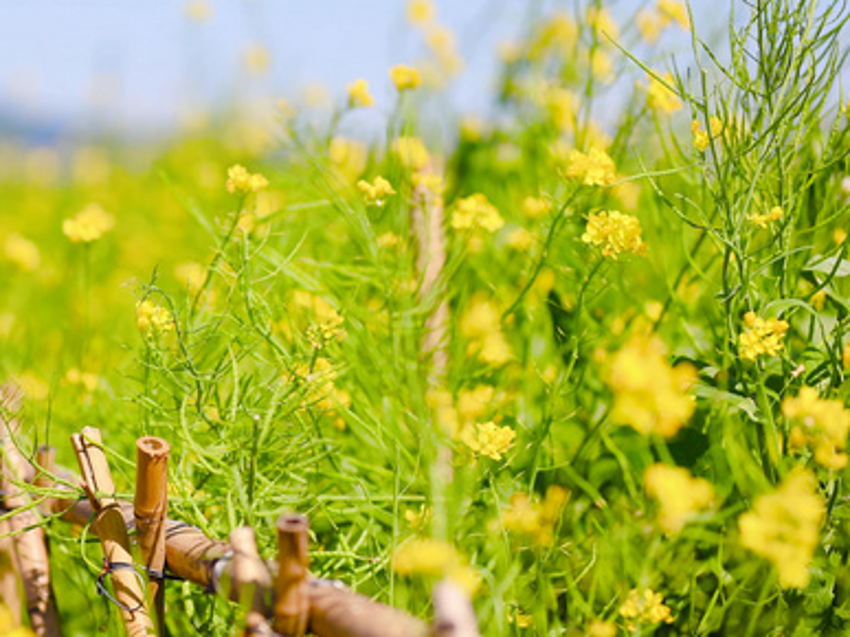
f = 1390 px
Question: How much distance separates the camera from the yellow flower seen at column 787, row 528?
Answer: 83.7 cm

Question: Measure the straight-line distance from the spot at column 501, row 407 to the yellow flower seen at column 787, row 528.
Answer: 34.0 cm

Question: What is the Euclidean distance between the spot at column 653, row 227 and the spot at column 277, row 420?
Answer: 49.3 cm

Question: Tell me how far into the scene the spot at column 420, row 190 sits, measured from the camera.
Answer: 131.1 cm

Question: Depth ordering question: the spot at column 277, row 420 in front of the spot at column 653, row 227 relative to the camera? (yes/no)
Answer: yes

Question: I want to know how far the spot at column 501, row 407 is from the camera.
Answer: 115.0 cm

